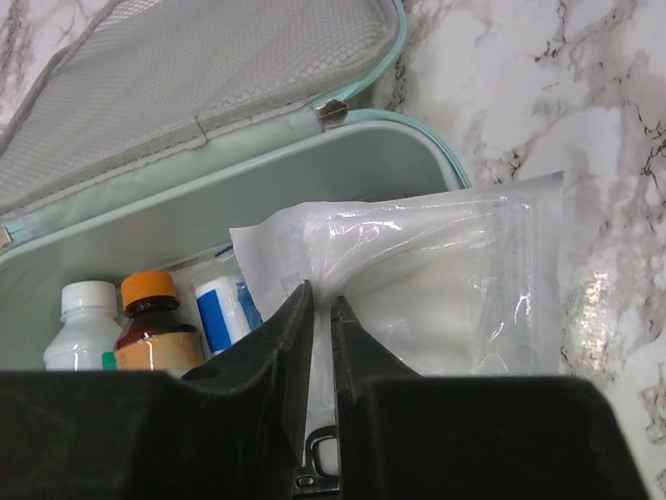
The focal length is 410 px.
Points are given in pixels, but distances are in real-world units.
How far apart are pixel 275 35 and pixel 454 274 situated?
16.1cm

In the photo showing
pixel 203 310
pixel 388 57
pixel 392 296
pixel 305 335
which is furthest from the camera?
pixel 203 310

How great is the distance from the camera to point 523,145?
236 millimetres

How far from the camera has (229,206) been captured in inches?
8.27

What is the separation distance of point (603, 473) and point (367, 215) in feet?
0.40

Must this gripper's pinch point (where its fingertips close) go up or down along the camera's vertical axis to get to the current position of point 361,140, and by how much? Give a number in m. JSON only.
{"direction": "up", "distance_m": 0.069}

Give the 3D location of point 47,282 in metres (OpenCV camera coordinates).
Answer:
(-0.166, 0.016, 0.232)

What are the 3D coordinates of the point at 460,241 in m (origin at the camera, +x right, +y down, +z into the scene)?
(0.044, -0.005, 0.142)

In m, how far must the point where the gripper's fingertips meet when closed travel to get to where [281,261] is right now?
0.02

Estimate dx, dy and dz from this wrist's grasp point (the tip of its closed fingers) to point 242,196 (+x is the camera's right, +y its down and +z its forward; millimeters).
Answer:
(-40, -48, 54)

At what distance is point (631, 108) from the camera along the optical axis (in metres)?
0.23

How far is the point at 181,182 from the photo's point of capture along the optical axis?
190 mm

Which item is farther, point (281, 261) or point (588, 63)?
point (588, 63)

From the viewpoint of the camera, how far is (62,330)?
0.748 ft

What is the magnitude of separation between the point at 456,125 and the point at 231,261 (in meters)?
0.16

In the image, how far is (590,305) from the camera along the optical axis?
207mm

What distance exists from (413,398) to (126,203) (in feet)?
0.65

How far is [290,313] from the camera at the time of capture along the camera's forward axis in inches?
4.89

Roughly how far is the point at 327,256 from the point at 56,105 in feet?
0.78

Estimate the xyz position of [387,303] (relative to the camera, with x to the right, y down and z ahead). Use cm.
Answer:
(1.9, 1.8, 15.2)

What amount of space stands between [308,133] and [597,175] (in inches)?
6.39

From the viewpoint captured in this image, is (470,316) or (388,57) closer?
(470,316)

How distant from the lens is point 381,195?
235mm

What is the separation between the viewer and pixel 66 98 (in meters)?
0.27

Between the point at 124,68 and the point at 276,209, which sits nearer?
the point at 276,209

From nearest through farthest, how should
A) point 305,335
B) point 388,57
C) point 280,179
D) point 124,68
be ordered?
point 305,335, point 388,57, point 280,179, point 124,68

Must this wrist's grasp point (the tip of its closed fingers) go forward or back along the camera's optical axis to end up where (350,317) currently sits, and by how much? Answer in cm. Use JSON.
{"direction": "back", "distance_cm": 3.0}
